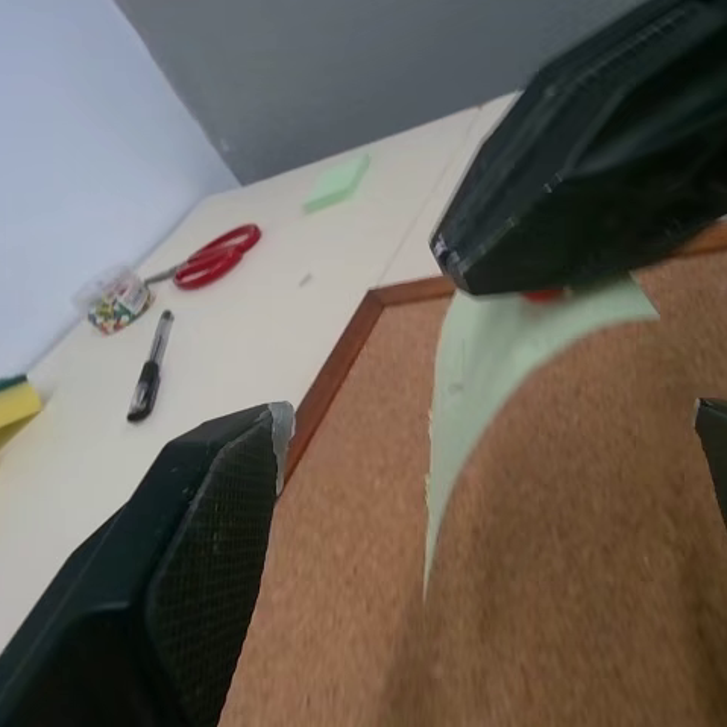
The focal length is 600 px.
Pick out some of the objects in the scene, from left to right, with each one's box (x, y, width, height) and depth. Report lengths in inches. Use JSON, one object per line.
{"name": "clear plastic container", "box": [73, 266, 82, 68], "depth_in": 21.0}
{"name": "black pen", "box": [127, 310, 48, 112], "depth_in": 15.6}
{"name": "red scissors", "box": [144, 225, 117, 65], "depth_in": 21.6}
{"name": "green sticky note", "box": [304, 155, 66, 59], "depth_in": 21.7}

